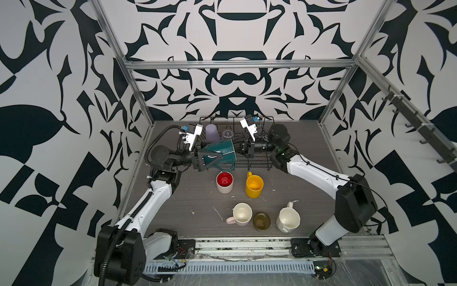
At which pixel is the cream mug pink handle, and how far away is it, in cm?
(242, 215), 83.4 cm
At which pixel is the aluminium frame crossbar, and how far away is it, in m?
(230, 64), 0.954 m
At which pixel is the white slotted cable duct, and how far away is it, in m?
(299, 267), 0.715 m
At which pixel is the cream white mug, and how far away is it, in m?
(288, 219), 0.824 m
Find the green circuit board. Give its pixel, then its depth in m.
(322, 268), 0.721 m
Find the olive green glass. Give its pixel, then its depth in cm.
(261, 221), 82.2 cm
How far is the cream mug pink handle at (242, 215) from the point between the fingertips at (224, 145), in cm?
37.5
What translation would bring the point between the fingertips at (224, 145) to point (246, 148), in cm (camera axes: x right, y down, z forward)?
8.1, 1.1, -1.6
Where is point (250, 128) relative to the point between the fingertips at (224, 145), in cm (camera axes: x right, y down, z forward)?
9.4, -6.3, -2.6
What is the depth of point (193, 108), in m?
1.205
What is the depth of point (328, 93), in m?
1.124
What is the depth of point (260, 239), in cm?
78.6
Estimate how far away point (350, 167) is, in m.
0.993
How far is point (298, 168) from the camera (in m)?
0.577
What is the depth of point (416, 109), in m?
0.645
